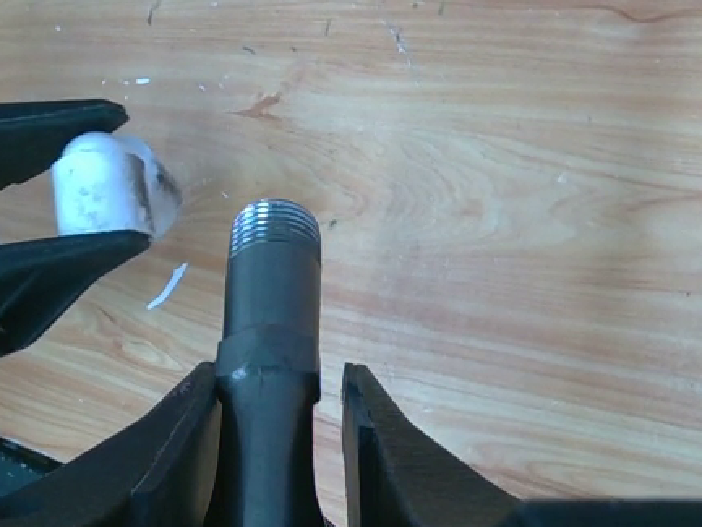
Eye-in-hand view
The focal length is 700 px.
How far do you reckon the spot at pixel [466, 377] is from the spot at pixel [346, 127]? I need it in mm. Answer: 118 mm
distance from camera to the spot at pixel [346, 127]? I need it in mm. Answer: 306 mm
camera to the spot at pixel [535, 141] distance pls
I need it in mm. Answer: 274 mm
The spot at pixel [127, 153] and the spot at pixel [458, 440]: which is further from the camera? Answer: The spot at pixel [458, 440]
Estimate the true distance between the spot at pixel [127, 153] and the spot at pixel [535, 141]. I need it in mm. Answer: 153 mm
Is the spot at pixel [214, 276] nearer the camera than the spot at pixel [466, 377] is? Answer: No
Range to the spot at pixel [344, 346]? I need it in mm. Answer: 305 mm
